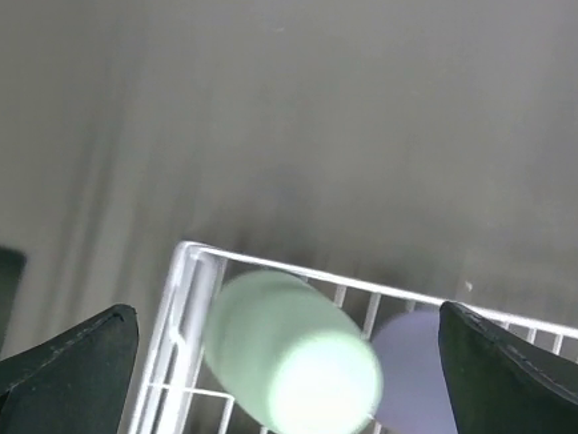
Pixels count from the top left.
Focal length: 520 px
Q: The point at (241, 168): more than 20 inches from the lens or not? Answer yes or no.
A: No
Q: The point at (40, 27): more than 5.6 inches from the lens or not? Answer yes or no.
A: Yes
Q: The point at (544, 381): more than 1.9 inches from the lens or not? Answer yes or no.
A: Yes
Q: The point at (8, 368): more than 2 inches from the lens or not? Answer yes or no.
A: Yes
